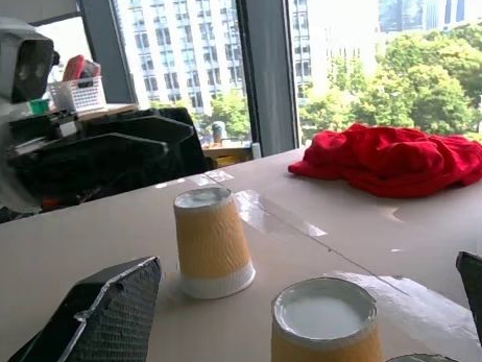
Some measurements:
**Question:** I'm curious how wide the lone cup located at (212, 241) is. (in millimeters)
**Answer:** Around 60 mm

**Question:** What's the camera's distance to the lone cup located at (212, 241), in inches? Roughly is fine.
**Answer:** Around 14 in

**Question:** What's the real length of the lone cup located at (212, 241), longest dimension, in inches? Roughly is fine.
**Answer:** Around 4 in

